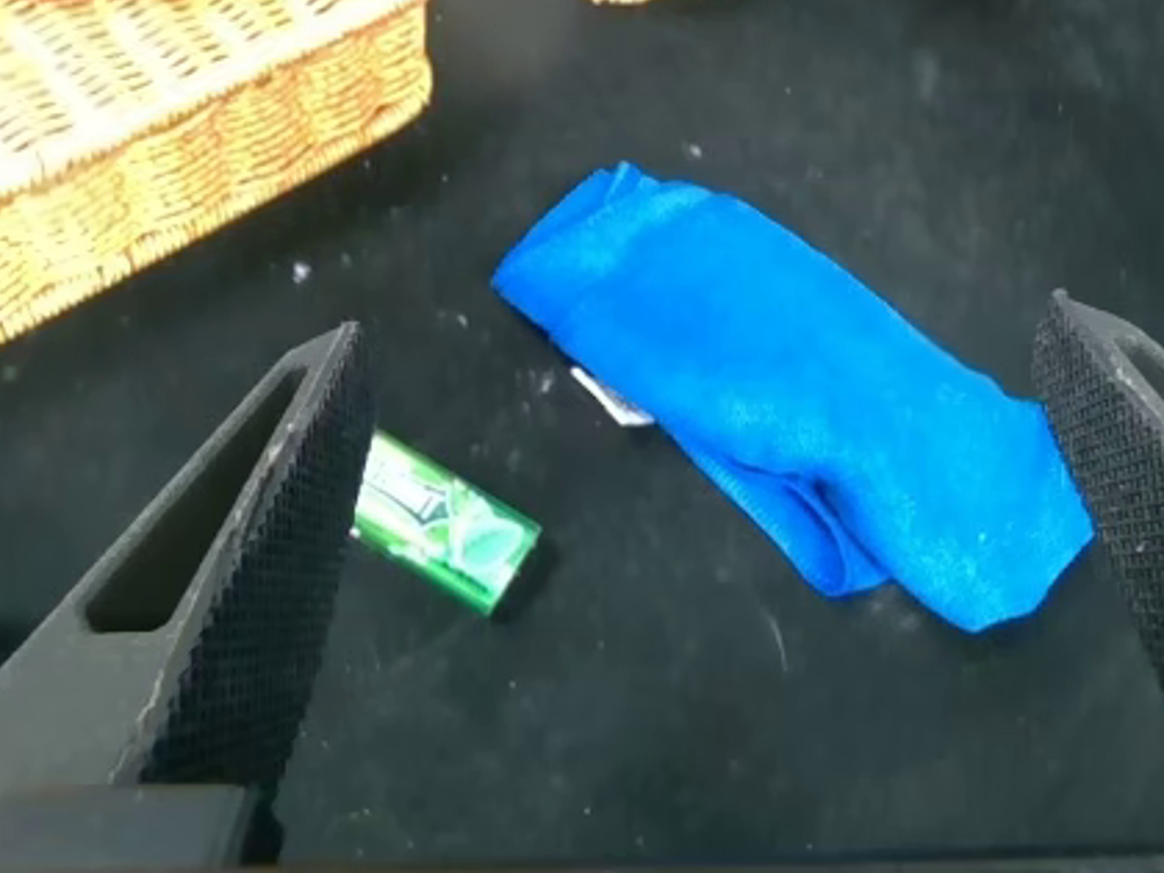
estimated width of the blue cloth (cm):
8
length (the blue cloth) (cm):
20
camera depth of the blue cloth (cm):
27
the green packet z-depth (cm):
27
